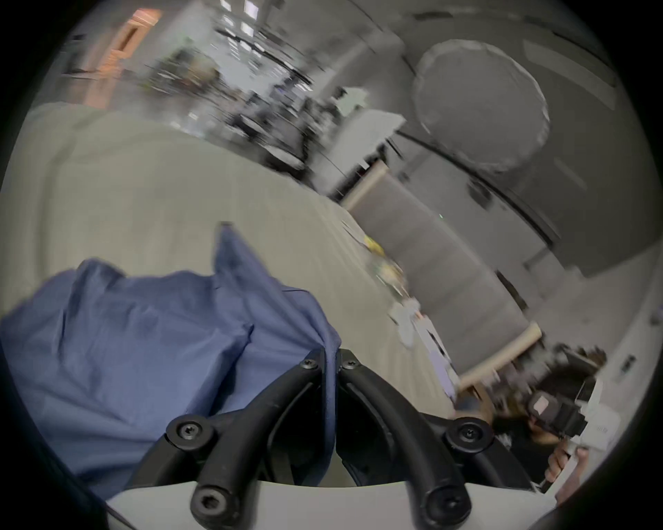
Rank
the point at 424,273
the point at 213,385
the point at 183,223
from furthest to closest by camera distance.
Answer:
1. the point at 424,273
2. the point at 183,223
3. the point at 213,385

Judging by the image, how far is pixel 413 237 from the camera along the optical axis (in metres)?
0.832

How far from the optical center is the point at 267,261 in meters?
0.367

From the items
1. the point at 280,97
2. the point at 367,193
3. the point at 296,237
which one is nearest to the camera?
the point at 296,237

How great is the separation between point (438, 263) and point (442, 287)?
4.01 inches

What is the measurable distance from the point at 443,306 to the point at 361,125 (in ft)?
10.493

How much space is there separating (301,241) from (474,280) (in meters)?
0.661

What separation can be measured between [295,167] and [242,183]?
2066 millimetres

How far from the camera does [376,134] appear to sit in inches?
91.74

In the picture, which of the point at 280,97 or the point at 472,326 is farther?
the point at 280,97

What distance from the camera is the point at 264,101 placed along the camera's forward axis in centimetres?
254.7

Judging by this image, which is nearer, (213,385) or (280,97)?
(213,385)

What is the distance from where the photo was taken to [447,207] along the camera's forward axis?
18.301 ft

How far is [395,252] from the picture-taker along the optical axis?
0.882m

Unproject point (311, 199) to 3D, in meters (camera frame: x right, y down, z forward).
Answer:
(-0.094, -0.313, 0.890)

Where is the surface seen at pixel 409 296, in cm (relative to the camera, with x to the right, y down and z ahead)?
(33.6, 13.3, 80.1)

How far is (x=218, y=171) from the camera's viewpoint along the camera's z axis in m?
0.481

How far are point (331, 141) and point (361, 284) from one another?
11.643 ft

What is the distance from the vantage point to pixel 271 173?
80.3 cm

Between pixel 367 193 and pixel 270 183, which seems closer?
pixel 270 183

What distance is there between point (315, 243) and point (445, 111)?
1.134m

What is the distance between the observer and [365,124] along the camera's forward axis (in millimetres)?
2630

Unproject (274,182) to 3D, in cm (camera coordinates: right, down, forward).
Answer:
(-23.3, -33.8, 73.2)
